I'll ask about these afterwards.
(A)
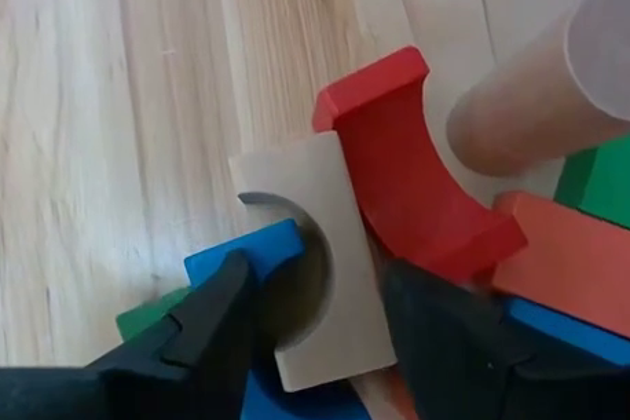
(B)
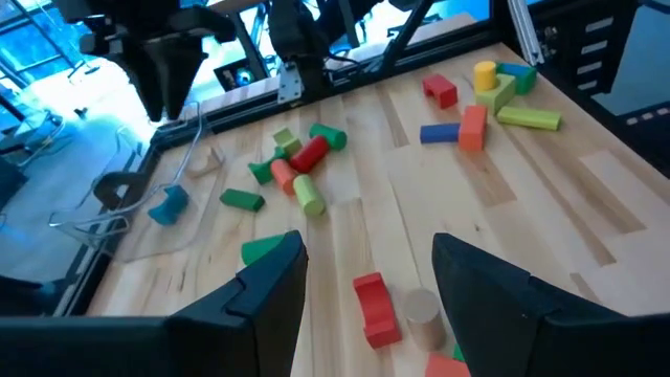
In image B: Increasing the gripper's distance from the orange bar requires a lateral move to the left.
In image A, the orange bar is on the right.
